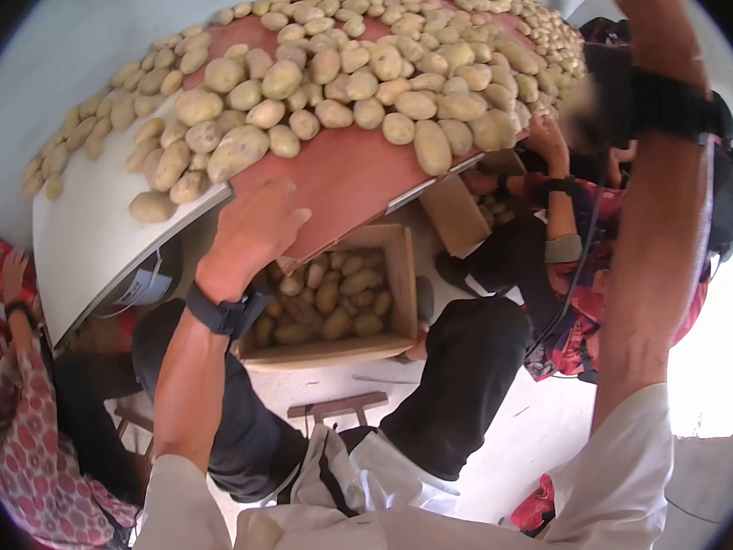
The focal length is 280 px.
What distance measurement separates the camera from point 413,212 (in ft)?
3.338

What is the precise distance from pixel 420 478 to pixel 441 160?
0.533 m

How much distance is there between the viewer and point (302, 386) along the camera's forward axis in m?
0.771

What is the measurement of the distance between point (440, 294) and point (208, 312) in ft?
2.396

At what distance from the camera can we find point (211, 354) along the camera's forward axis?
9.37 inches

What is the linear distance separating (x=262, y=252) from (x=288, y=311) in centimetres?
49.1

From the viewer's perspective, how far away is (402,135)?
44.9 centimetres

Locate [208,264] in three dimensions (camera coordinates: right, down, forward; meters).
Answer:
(-0.150, -0.010, 0.238)

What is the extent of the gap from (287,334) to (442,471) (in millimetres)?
510

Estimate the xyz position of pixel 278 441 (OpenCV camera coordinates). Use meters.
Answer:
(-0.143, 0.272, 0.385)

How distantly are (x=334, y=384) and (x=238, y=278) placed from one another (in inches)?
25.27

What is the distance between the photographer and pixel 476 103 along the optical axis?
434 mm

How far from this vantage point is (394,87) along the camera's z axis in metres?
0.459

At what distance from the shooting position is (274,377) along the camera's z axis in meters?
0.757

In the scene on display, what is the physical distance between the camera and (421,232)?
39.63 inches

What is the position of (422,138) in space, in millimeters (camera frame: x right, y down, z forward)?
(98, -241, 447)

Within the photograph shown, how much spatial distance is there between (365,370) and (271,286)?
37.9cm

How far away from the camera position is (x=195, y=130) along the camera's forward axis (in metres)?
0.338
